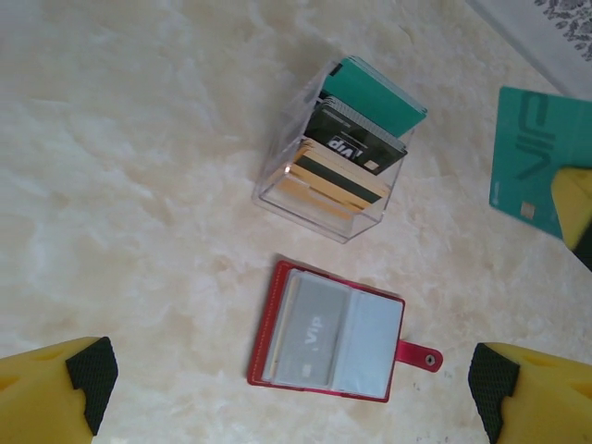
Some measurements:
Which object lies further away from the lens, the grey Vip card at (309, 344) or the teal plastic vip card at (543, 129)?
the grey Vip card
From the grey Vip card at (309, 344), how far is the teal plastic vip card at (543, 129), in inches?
9.1 in
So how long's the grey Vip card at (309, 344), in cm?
9.4 cm
